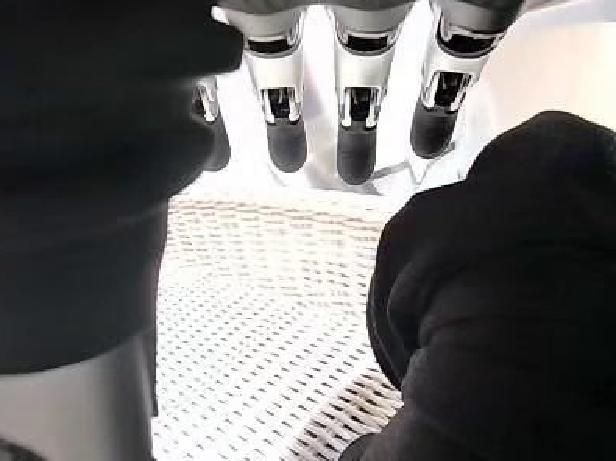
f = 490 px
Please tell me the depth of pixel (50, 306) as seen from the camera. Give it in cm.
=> 6.1cm
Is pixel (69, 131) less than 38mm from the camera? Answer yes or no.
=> no
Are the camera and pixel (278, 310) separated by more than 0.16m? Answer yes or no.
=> yes
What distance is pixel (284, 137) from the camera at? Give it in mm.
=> 188mm
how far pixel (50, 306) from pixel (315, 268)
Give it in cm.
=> 26.1cm
